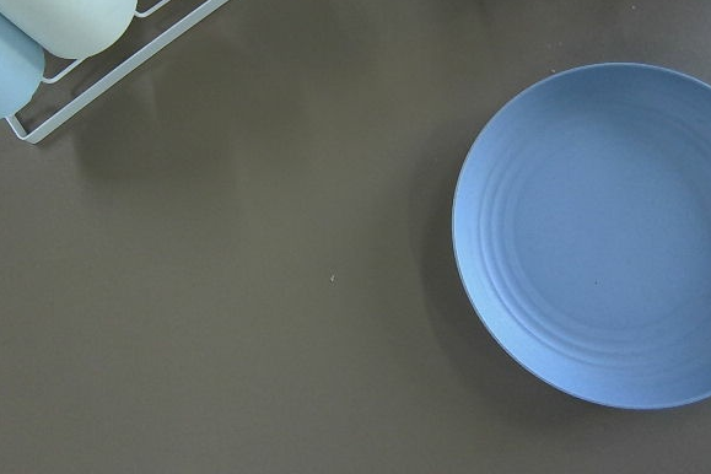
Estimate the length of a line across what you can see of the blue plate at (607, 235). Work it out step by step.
Physical span ≈ 22.4 cm
Edge pixels: (596, 64), (596, 403)
Span in pixels = 403 - 64 = 339 px
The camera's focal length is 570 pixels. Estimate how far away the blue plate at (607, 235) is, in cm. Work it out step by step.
Depth = focal length × physical span / span in pixels = 570 × 22.4 / 339 = 37.7 cm
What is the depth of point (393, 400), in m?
0.39
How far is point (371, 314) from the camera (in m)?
0.40
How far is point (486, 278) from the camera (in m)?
0.39
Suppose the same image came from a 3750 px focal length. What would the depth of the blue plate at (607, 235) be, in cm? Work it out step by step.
Depth = focal length × physical span / span in pixels = 3750 × 22.4 / 339 = 247.8 cm
